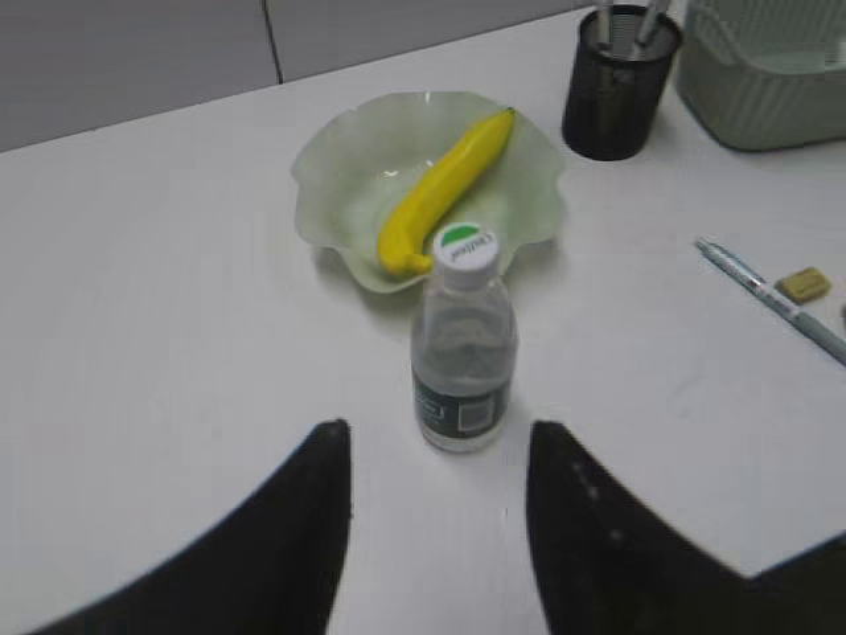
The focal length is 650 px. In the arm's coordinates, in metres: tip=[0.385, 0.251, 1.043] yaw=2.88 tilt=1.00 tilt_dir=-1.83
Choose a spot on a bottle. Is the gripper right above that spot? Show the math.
Bottle: pixel (461, 349)
Spot straight below the gripper: below the image
Offset right in the image ≈ 0.015 m
Offset up in the image ≈ 0.127 m
Image right, in the arm's axes = (cos(yaw), sin(yaw)) = (cos(2.88), sin(2.88)) = (-0.966, 0.259)
Image up, in the arm's axes = (-sin(yaw), cos(yaw)) = (-0.259, -0.966)
Move = offset right × image right + offset up × image up = 0.015 × (-0.966, 0.259) + 0.127 × (-0.259, -0.966) = (-0.047, -0.119) m
Goal = tip + move = (0.385, 0.251) + (-0.047, -0.119) = (0.338, 0.132) m
Length of the move = √((-0.047)² + (-0.119)²) = 0.128 m
Lined up (within 0.02 m)? 0.128 ≥ 0.02, so no
